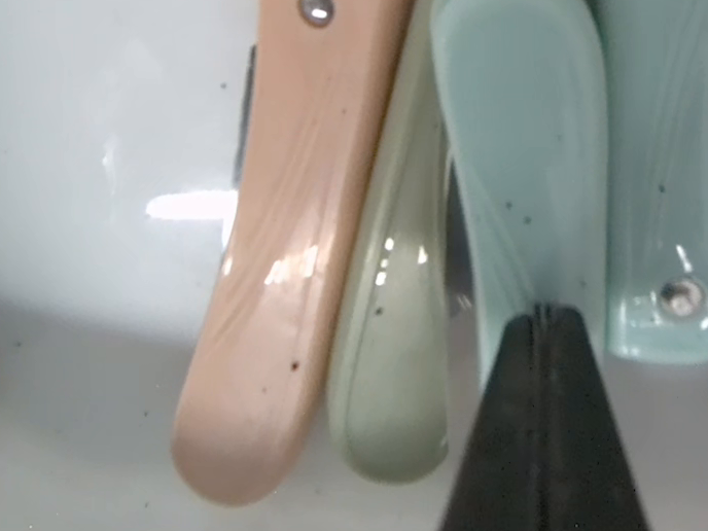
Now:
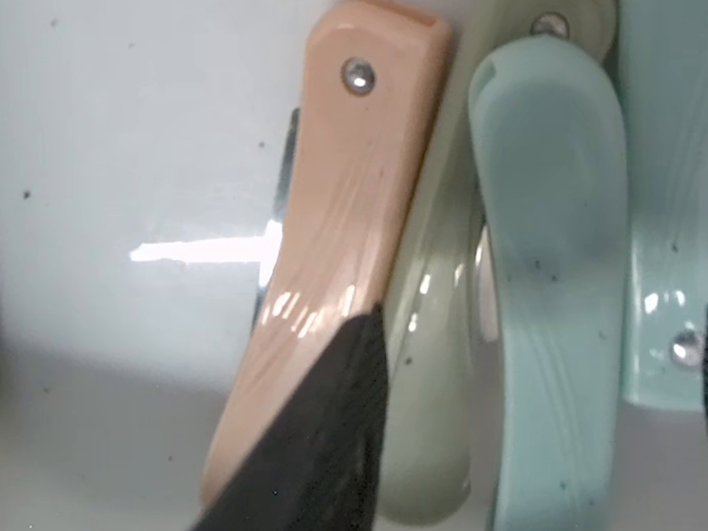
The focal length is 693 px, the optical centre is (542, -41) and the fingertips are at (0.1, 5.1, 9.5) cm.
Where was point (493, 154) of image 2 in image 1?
[455, 84]
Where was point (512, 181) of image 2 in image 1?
[478, 114]
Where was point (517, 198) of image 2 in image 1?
[483, 132]
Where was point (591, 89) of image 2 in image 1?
[562, 10]
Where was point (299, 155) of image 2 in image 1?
[258, 94]
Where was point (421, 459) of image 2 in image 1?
[395, 414]
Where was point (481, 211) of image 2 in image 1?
[447, 148]
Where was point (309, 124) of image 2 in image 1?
[266, 59]
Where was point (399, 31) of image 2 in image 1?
out of view
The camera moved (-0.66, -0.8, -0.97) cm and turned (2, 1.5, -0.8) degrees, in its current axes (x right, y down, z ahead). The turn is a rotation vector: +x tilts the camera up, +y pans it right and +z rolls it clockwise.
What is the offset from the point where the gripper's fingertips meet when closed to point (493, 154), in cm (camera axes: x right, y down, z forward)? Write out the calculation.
Same point in image 1: (455, 84)
Lens distortion: small
With the camera's turn undone = (455, 84) rotated by (-2, -1.5, 0.8) degrees = (434, 108)
Shift in x = 434 − 493 = -59 px
Pixels from centre = 434 − 542 = -108 px
Depth = (focal length × move right − pixels from centre × move ahead) / shift = (693 × (-0.66) − (-108) × (-0.97)) / (-59) = (-457.38 − 104.76) / (-59) = -562.14 / (-59) = 9.5 cm
Right of the camera ≈ -0.7 cm
Down from the camera ≈ 2.5 cm
Offset = (right, down, depth) − fingertips = (-0.7, 2.5, 9.5) − (0.1, 5.1, 9.5) = (-0.8, -2.6, 0.0) cm
If I closed now, would that point be between the fingertips? no
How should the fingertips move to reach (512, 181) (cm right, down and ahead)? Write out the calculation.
Same point in image 1: (478, 114)
Lens distortion: small
With the camera's turn undone = (478, 114) rotated by (-2, -1.5, 0.8) degrees = (457, 139)
Shift in x = 457 − 512 = -55 px
Pixels from centre = 457 − 542 = -85 px
Depth = (focal length × move right − pixels from centre × move ahead) / shift = (693 × (-0.66) − (-85) × (-0.97)) / (-55) = (-457.38 − 82.45) / (-55) = -539.83 / (-55) = 9.8 cm
Right of the camera ≈ -0.4 cm
Down from the camera ≈ 2.9 cm
Offset = (right, down, depth) − fingertips = (-0.4, 2.9, 9.8) − (0.1, 5.1, 9.5) = (-0.5, -2.2, 0.3) cm
If I closed now, would that point be between the fingertips? maybe
